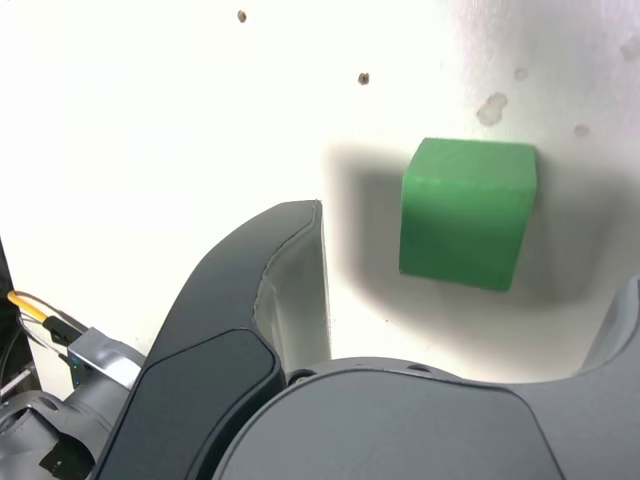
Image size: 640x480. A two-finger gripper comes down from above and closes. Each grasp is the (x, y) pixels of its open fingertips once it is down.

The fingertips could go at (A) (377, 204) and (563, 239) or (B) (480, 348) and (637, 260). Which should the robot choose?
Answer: A

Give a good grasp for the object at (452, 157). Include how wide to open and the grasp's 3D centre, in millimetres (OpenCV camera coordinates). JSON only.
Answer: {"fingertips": [[389, 190], [557, 208]], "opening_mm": 62, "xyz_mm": [58, -16, 151]}

